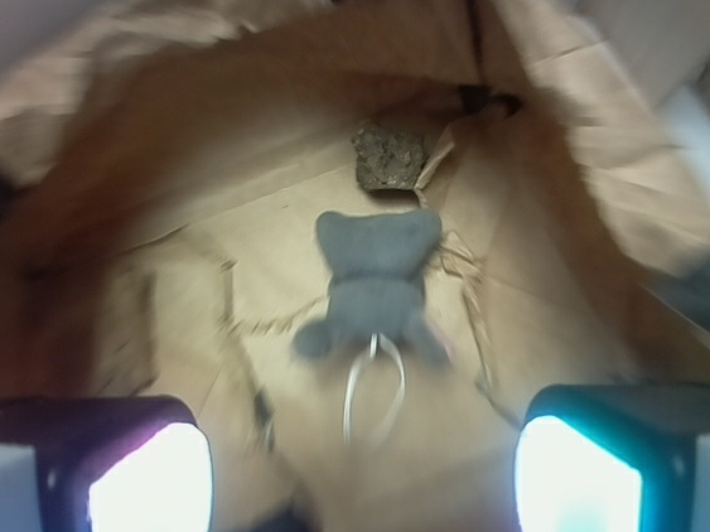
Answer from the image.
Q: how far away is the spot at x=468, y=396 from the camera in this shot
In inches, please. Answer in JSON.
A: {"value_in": 6.9}
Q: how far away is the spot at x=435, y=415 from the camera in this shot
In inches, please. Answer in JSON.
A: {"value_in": 6.9}
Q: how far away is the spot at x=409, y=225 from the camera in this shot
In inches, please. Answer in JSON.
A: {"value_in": 6.8}
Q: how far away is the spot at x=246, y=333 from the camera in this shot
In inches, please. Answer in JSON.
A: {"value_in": 7.4}
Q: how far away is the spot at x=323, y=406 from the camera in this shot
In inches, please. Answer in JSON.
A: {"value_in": 7.0}
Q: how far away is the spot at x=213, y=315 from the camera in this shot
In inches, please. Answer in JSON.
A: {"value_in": 7.5}
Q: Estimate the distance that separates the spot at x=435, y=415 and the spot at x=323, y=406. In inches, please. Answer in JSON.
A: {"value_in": 1.9}
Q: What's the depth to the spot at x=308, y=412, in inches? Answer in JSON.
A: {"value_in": 6.9}
